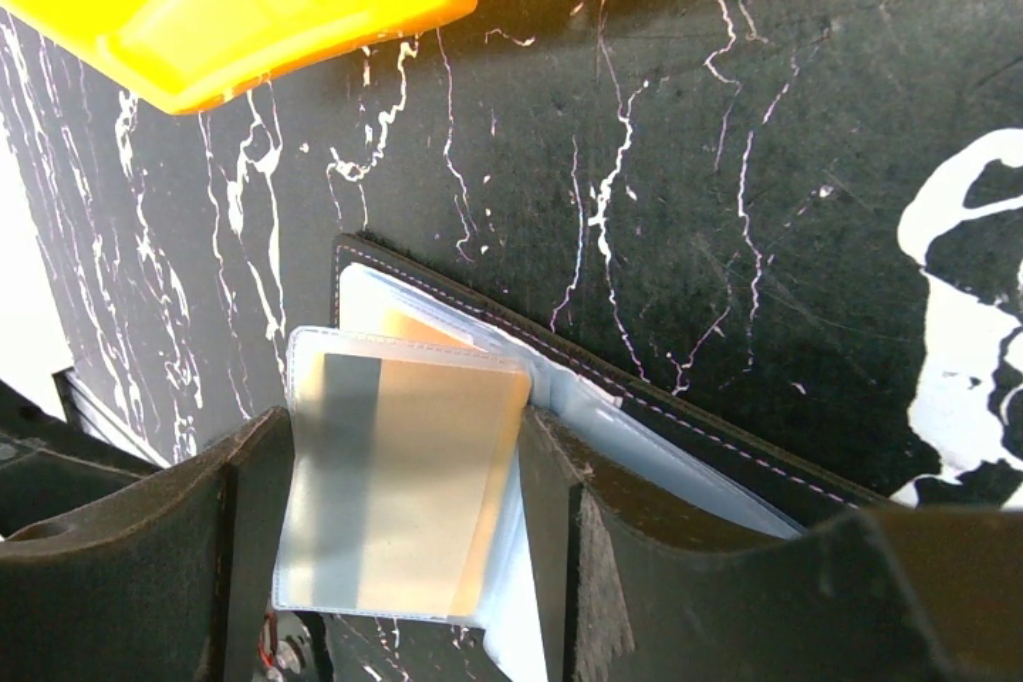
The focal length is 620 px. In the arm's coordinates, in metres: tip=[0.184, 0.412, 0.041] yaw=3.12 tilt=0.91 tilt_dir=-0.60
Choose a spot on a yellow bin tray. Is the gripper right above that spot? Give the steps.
Yellow bin tray: pixel (186, 50)
Going straight down, the gripper lands at: (404, 420)
Offset right in the image ≈ -0.067 m
Offset up in the image ≈ 0.083 m
Image right, in the arm's axes = (cos(yaw), sin(yaw)) = (cos(3.12), sin(3.12)) = (-1.000, 0.022)
Image up, in the arm's axes = (-sin(yaw), cos(yaw)) = (-0.022, -1.000)
Move = offset right × image right + offset up × image up = -0.067 × (-1.000, 0.022) + 0.083 × (-0.022, -1.000) = (0.065, -0.084) m
Target = tip + move = (0.184, 0.412) + (0.065, -0.084) = (0.249, 0.328) m
Distance to move = √(0.065² + (-0.084)²) = 0.106 m
Lined up (within 0.02 m)? 0.106 ≥ 0.02, so no
